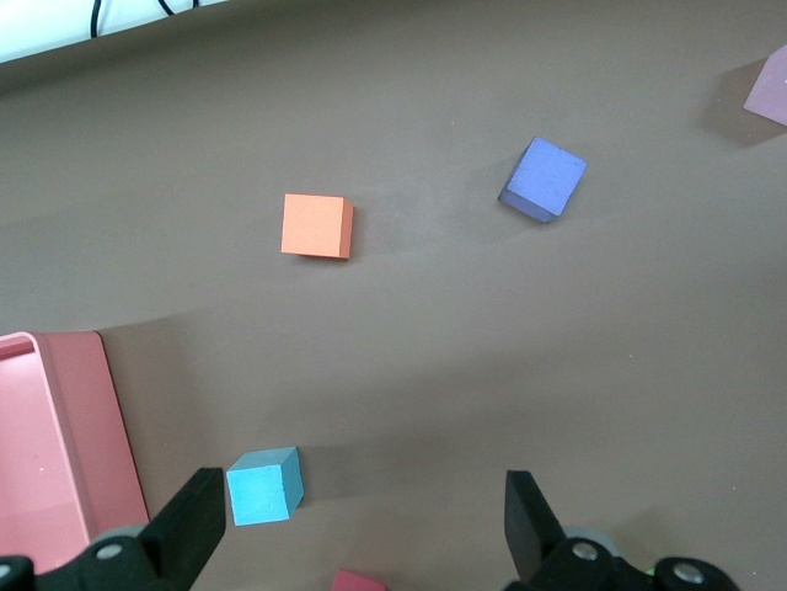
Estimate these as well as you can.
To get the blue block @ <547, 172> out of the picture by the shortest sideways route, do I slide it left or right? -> right
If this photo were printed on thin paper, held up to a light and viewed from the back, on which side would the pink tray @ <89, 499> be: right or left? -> right
